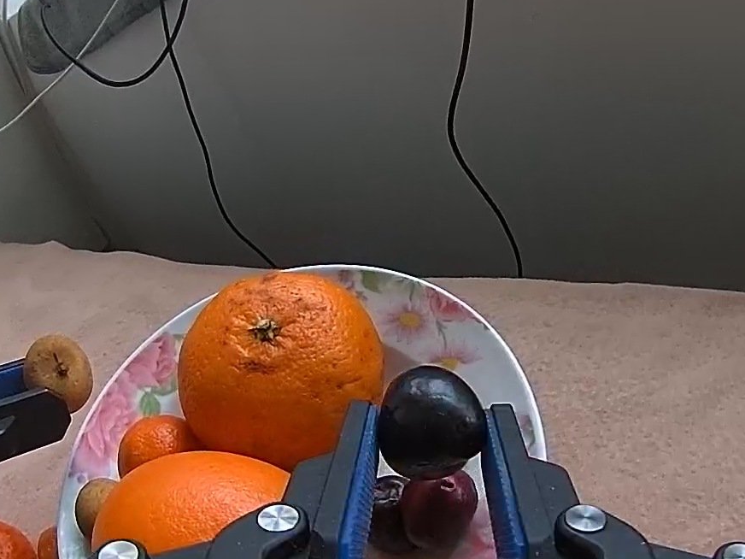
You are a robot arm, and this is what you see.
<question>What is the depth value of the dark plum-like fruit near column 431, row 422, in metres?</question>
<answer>around 0.109 metres</answer>
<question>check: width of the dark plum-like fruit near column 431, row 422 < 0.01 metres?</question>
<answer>no</answer>
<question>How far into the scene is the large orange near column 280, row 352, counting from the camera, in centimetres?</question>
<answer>around 15.1 centimetres</answer>
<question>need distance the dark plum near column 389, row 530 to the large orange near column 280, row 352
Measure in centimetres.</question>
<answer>around 6.1 centimetres</answer>
